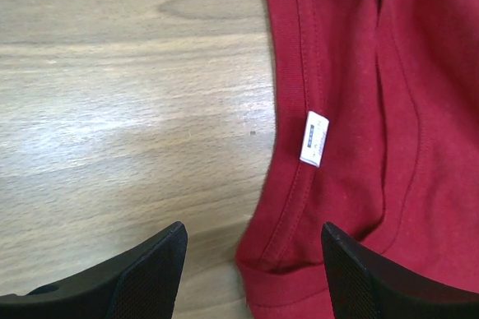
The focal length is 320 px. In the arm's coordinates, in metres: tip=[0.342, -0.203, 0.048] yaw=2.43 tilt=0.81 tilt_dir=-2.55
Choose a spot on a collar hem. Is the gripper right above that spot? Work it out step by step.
Collar hem: pixel (284, 258)
Where the gripper would land: (238, 216)
Offset right in the picture ~ 0.025 m
Offset up in the picture ~ -0.025 m
Picture right, in the arm's axes = (cos(yaw), sin(yaw)) = (cos(2.43), sin(2.43)) = (-0.757, 0.653)
Picture up, in the arm's axes = (-sin(yaw), cos(yaw)) = (-0.653, -0.757)
Move = offset right * picture right + offset up * picture up = 0.025 * (-0.757, 0.653) + (-0.025) * (-0.653, -0.757) = (-0.003, 0.035) m
Target = tip + move = (0.342, -0.203) + (-0.003, 0.035) = (0.339, -0.168) m
Distance to move = sqrt((-0.003)**2 + 0.035**2) = 0.035 m
Lined up (within 0.02 m)? 0.035 >= 0.02, so no
